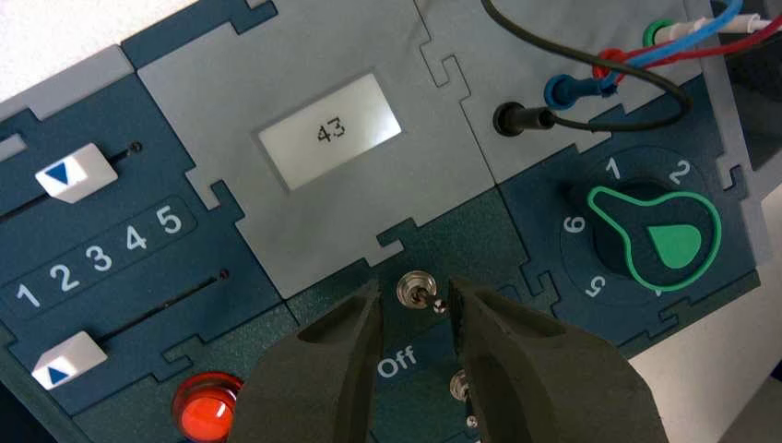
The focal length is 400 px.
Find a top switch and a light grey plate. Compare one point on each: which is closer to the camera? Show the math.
Top switch: at (418, 291), depth ≈ 16.7 cm
Light grey plate: at (221, 101), depth ≈ 14.3 cm
Compare the depths: 14.3 < 16.7
Closer to the camera: light grey plate
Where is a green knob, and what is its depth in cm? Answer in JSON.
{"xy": [659, 240], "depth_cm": 15.6}
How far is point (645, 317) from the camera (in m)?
0.19
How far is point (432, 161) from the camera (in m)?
0.16
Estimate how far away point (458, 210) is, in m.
0.16
